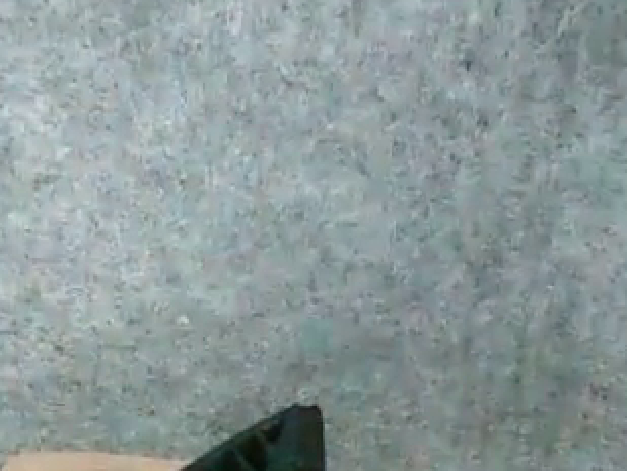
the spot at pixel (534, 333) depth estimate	21.0 cm
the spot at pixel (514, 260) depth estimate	20.4 cm
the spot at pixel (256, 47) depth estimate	19.2 cm
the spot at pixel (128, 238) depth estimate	21.4 cm
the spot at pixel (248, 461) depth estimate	11.9 cm
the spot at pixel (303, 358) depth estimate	22.1 cm
